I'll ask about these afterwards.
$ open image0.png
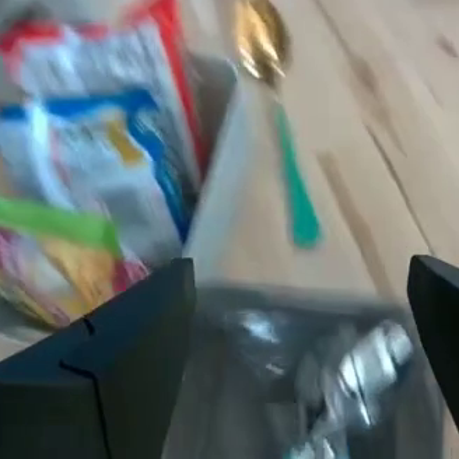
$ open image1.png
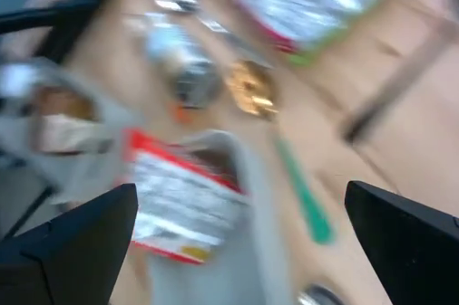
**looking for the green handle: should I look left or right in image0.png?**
right

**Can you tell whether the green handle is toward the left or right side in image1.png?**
right

